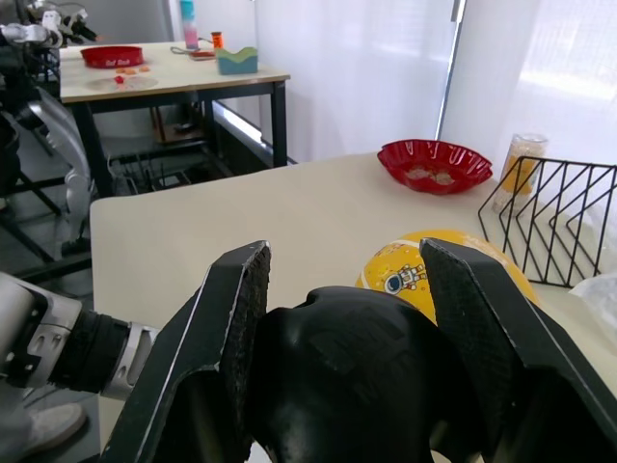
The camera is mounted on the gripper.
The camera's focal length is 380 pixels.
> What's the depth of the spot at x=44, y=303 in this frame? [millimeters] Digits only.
291
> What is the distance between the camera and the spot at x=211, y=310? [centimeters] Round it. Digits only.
7
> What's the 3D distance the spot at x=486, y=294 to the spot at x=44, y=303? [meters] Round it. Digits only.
0.33
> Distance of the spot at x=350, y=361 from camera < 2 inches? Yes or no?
no
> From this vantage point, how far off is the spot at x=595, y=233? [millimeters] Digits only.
638
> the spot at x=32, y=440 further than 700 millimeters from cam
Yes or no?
yes
